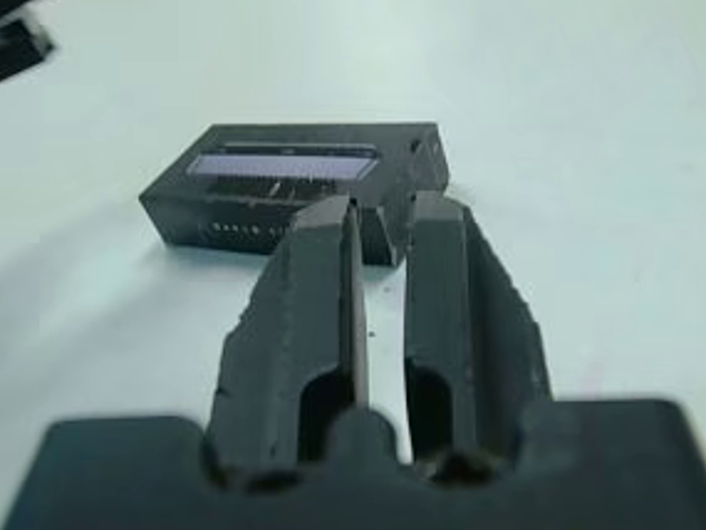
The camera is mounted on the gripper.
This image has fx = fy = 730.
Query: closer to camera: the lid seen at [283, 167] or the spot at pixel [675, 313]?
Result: the spot at pixel [675, 313]
